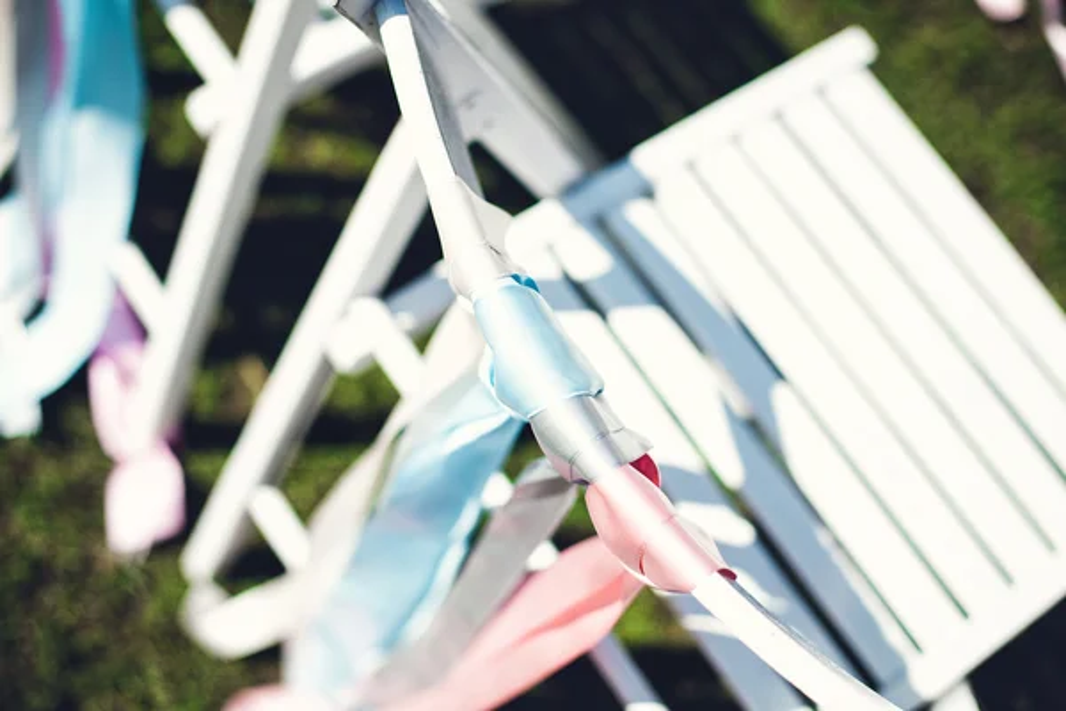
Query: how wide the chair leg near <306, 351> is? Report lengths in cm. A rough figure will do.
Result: 3 centimeters.
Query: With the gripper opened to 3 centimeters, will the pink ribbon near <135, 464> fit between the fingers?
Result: No.
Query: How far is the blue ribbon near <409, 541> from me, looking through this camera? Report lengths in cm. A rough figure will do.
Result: 97 centimeters.
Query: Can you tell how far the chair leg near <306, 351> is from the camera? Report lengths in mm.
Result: 1036 millimeters.
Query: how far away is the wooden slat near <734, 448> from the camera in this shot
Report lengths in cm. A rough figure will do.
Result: 102 centimeters.
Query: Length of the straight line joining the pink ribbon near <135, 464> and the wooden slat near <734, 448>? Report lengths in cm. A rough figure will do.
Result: 48 centimeters.
